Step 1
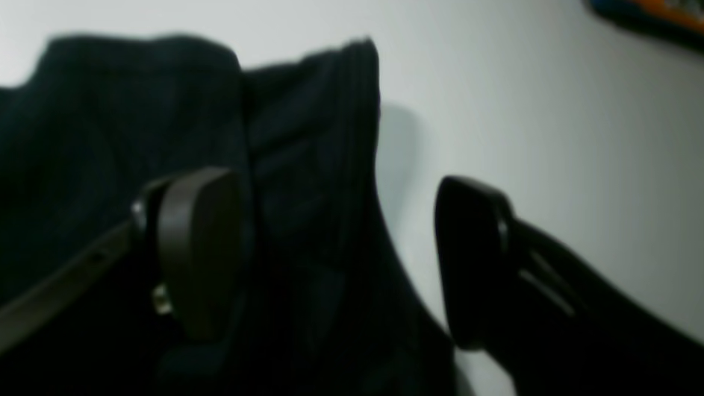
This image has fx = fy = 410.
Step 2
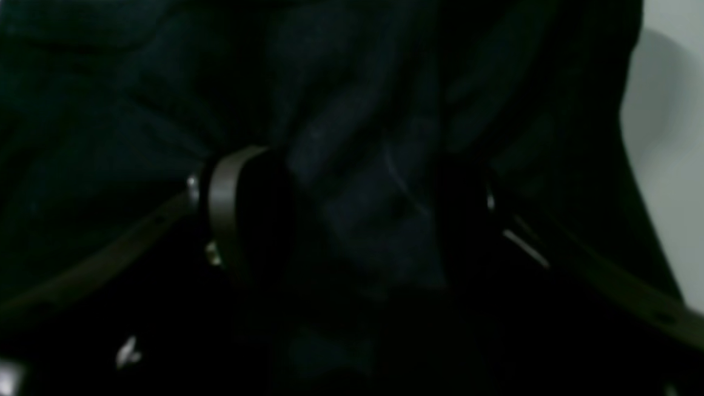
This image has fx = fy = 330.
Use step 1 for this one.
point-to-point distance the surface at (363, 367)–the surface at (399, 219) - 3.3 inches
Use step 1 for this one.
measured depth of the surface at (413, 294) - 8.0 inches
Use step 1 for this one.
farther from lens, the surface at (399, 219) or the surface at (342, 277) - the surface at (399, 219)
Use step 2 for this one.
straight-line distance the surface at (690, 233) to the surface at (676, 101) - 2.0 inches
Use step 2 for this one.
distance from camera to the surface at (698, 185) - 4.7 inches
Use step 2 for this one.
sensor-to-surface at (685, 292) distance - 4.5 inches
